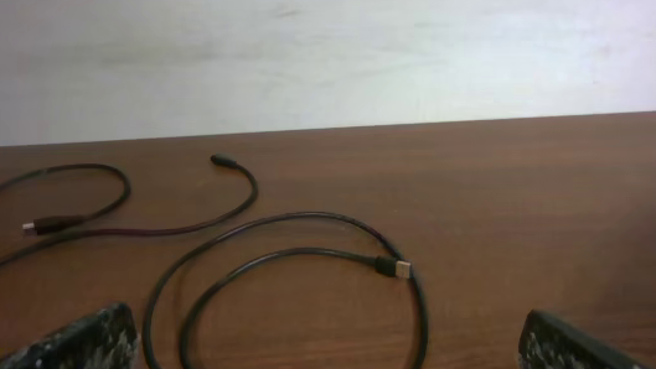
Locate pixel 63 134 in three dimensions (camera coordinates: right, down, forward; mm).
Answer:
(-412, -78, 632)

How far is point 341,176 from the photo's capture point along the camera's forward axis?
499mm

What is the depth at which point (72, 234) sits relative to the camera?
0.422 m

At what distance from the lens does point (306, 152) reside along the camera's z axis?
560 millimetres

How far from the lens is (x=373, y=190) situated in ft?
1.529

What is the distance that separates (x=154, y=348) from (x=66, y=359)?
256mm

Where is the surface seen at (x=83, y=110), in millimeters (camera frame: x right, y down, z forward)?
(-369, -112, 612)

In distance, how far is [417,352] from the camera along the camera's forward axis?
27.9 centimetres

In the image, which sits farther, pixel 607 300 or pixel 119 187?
pixel 119 187

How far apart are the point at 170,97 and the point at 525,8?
519 mm

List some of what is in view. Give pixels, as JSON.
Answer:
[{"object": "wavy cable", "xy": [254, 190]}, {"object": "coiled cable", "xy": [423, 316]}]

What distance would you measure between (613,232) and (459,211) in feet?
0.469

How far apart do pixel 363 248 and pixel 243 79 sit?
33.8 centimetres

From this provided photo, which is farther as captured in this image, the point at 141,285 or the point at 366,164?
the point at 366,164

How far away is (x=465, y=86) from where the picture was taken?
59.6cm

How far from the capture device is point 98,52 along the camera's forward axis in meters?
0.569

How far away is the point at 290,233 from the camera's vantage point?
1.331 feet

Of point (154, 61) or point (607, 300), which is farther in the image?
point (154, 61)
